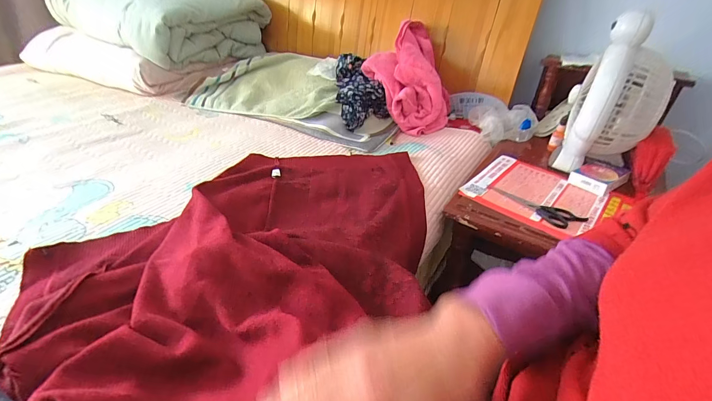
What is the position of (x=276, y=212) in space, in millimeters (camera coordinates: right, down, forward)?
(-135, 20, 577)

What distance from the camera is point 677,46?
2.249 ft

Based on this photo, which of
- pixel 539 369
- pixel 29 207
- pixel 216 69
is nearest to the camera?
pixel 539 369

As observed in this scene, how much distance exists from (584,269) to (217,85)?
3.380 ft

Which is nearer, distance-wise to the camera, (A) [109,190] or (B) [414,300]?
(B) [414,300]

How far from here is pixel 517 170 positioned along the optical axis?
711mm

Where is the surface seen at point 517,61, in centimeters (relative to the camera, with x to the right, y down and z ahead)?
(42.1, -36.2, 89.2)

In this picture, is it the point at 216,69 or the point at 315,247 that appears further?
the point at 216,69

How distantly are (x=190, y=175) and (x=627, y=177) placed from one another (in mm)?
858

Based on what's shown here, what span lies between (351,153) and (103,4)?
1002 mm

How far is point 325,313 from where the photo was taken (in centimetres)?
37.3

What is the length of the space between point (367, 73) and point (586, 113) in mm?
519

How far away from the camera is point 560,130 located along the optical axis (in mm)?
768

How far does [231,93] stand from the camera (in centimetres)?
101.6

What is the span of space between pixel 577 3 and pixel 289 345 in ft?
3.306

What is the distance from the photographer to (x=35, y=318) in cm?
34.2

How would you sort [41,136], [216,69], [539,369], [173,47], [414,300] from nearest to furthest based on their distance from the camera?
1. [539,369]
2. [414,300]
3. [41,136]
4. [173,47]
5. [216,69]

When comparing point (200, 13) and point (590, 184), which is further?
point (200, 13)

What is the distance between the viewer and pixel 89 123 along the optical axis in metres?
0.878

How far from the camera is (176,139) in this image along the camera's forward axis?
0.826 metres

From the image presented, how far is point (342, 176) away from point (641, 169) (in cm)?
55.7

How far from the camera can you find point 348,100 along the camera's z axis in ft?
2.846

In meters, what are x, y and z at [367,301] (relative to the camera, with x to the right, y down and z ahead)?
(0.015, 0.127, 0.431)
